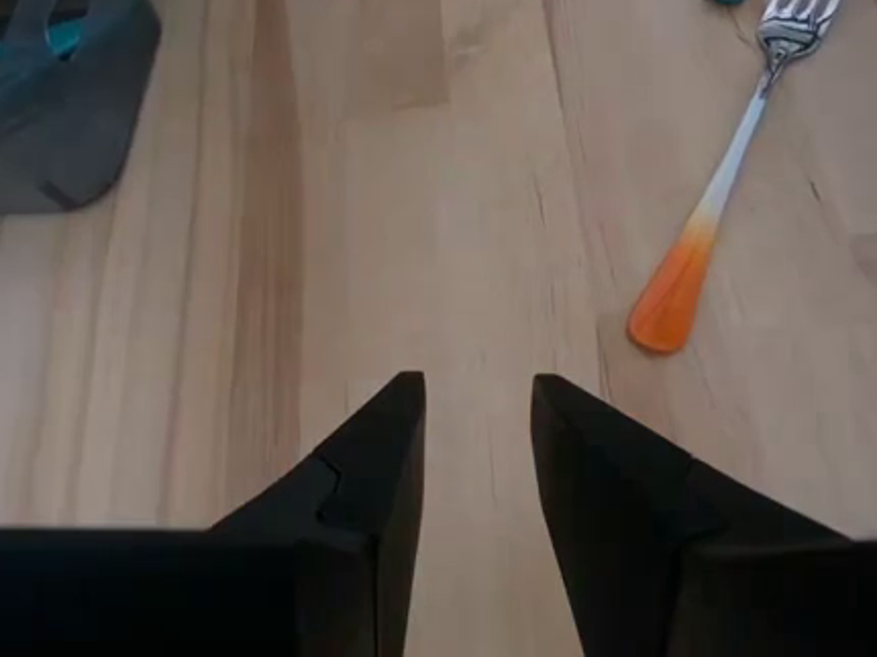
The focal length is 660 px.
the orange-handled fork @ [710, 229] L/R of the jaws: right
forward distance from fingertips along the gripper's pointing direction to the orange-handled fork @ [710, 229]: 14.2 centimeters
